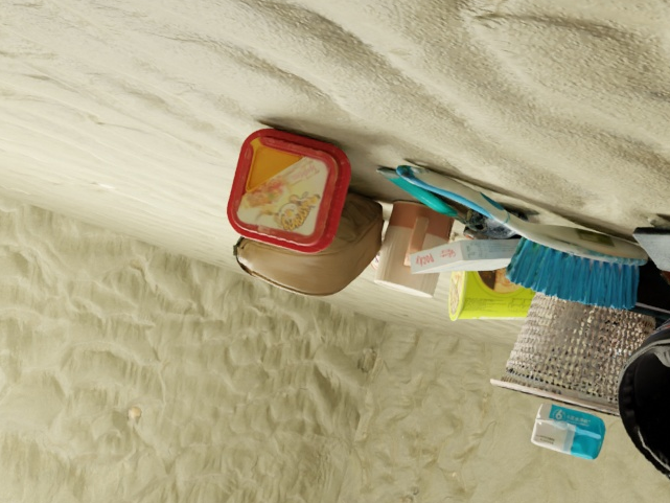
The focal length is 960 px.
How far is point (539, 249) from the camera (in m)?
1.02
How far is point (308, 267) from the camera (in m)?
1.13
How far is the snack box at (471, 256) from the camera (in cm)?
116.4
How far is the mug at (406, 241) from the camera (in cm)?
120.4
